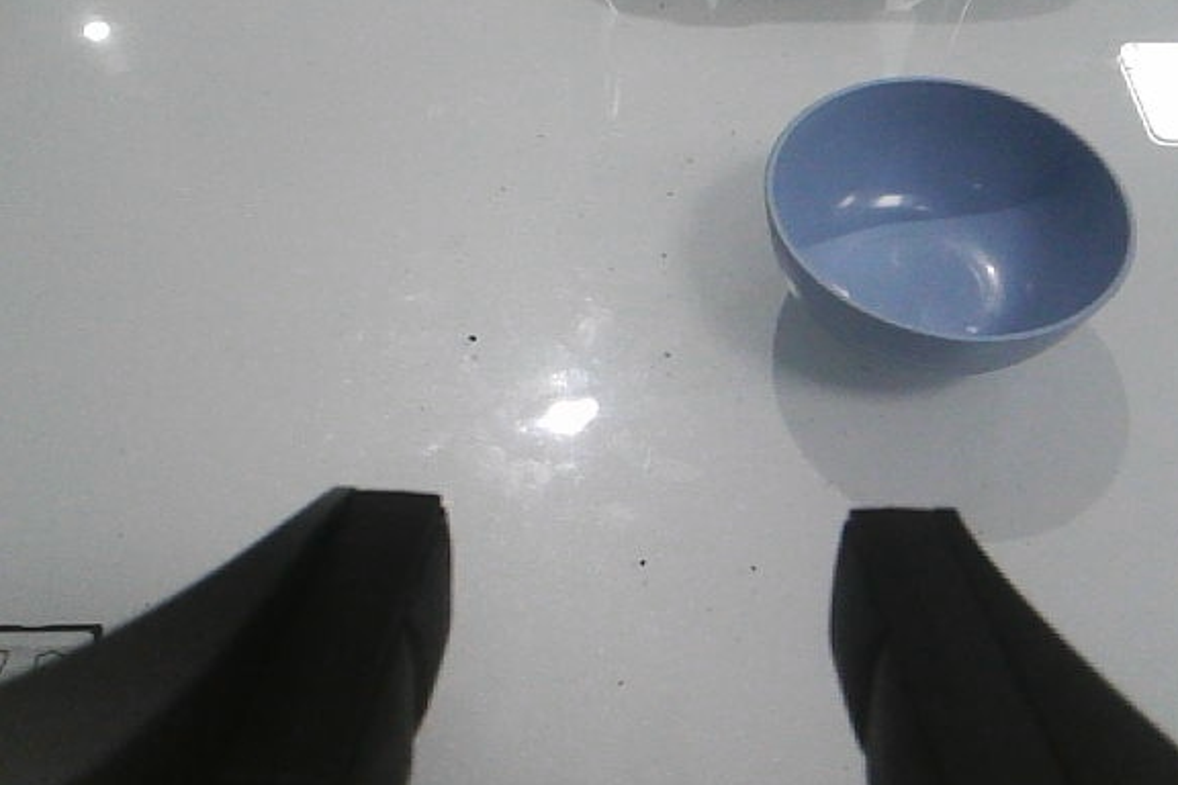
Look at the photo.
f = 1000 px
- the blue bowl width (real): 13.2 centimeters
